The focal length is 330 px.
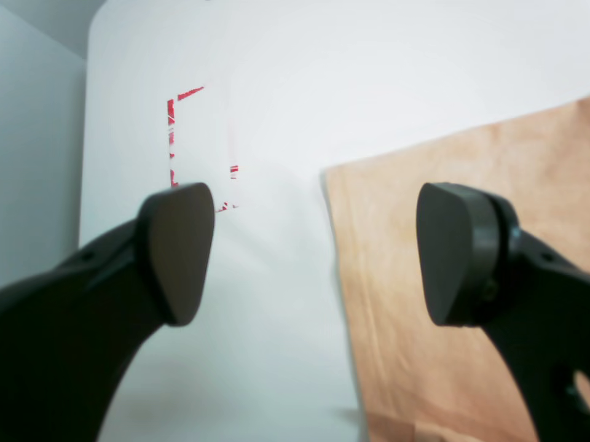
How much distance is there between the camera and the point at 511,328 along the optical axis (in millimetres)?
71

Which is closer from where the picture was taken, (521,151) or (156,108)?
(521,151)

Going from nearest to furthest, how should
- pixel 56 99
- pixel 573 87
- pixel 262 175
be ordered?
pixel 573 87 → pixel 262 175 → pixel 56 99

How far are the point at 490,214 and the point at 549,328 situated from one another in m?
0.03

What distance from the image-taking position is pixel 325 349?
257 mm

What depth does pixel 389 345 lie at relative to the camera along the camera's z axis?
0.23 meters

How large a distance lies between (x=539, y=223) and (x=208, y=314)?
0.917 ft

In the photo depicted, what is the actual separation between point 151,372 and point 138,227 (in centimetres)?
31.1

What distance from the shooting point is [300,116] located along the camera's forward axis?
318 mm

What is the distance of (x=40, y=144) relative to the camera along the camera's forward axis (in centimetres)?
54.3

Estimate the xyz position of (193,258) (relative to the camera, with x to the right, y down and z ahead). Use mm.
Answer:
(-29, 11, 99)

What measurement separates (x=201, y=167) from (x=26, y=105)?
38.2 centimetres

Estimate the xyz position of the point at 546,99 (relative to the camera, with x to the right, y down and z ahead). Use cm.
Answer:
(17.8, -8.7, 22.1)

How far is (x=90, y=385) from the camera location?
0.225 ft

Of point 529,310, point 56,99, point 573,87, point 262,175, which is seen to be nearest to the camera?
point 529,310

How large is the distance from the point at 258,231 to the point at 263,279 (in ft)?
0.14

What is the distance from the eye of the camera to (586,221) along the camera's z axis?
196 millimetres

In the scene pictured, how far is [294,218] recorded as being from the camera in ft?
0.97

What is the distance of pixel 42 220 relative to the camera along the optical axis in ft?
1.72

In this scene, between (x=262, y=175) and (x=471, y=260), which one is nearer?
(x=471, y=260)

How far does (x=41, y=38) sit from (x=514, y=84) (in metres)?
0.70

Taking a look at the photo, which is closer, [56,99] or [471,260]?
[471,260]

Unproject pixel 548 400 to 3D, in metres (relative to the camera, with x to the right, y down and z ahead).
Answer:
(0.051, 0.036, 0.062)
